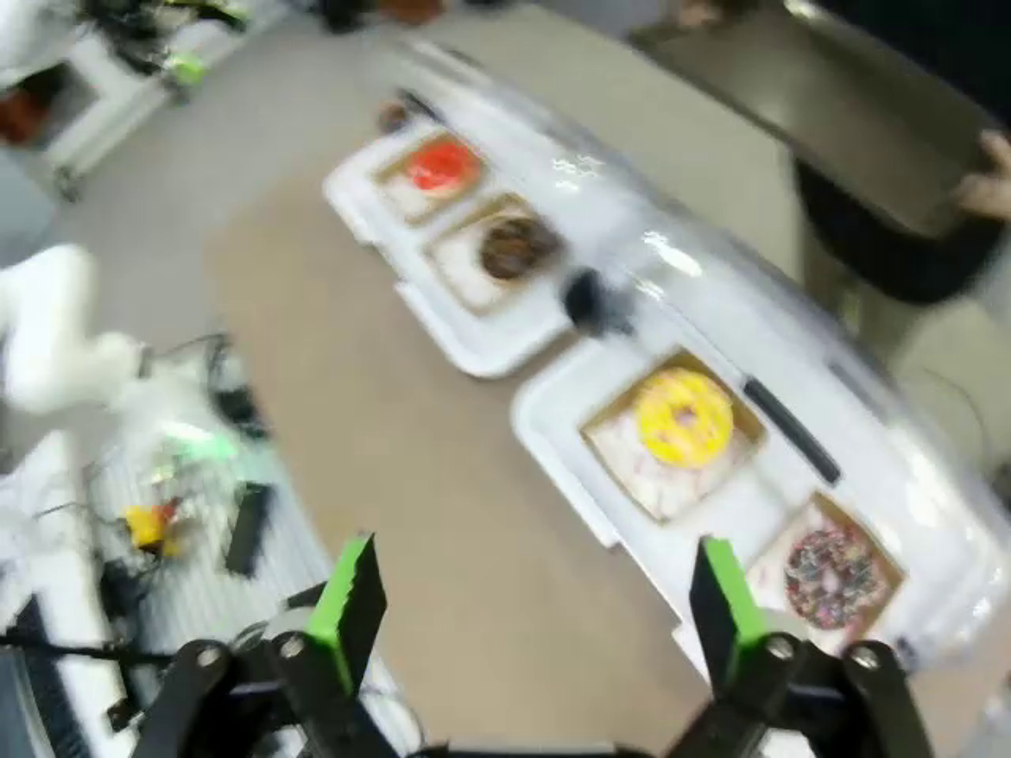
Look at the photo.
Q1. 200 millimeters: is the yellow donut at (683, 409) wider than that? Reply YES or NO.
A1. NO.

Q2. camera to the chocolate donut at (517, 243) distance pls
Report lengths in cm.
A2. 67.4 centimeters.

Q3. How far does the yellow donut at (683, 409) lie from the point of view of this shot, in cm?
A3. 54.0 centimeters.

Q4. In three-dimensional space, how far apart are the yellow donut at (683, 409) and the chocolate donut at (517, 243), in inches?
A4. 11.2 inches.

